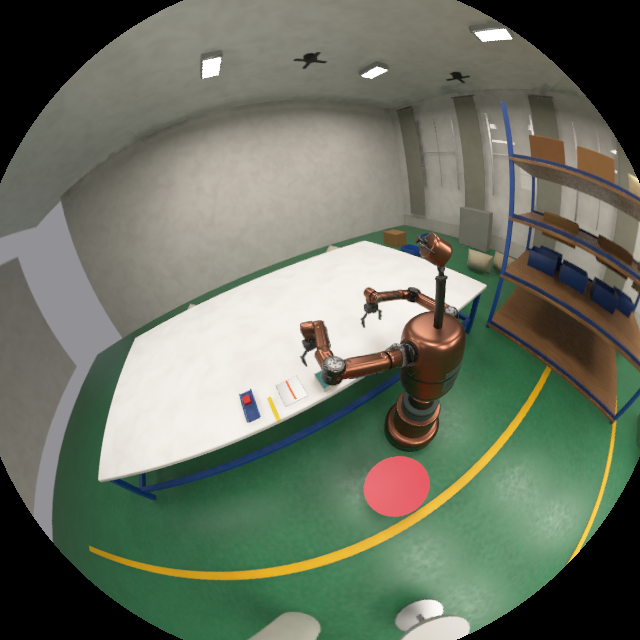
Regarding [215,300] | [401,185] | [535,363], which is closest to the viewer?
[535,363]

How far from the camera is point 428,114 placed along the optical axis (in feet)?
12.62

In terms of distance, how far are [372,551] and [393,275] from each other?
2.97 metres

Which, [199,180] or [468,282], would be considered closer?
[468,282]

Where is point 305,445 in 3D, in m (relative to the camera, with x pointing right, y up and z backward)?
(-0.142, -1.228, -1.799)

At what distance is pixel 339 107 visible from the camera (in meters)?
4.32

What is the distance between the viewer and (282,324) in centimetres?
214.5

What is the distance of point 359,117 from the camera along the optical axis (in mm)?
4735

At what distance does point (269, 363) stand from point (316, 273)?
1.72 metres

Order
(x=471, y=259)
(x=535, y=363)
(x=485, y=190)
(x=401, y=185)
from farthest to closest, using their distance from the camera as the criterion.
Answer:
(x=401, y=185)
(x=485, y=190)
(x=471, y=259)
(x=535, y=363)

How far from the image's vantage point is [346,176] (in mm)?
5782

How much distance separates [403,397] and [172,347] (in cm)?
264.1

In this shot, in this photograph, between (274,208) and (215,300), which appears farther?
(274,208)

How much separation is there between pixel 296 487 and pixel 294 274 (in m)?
2.79

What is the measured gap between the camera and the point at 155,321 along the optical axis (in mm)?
4914

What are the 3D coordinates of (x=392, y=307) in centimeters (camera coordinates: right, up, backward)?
(73.0, 12.6, -202.6)

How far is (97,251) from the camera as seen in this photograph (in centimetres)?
324.1

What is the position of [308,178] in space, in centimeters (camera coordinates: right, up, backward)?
(-34.7, 427.3, -533.7)

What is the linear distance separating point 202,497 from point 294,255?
636.1 centimetres

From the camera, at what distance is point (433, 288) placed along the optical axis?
2.17m

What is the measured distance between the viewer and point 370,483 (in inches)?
39.36

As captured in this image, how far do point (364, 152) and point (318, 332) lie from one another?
7538mm
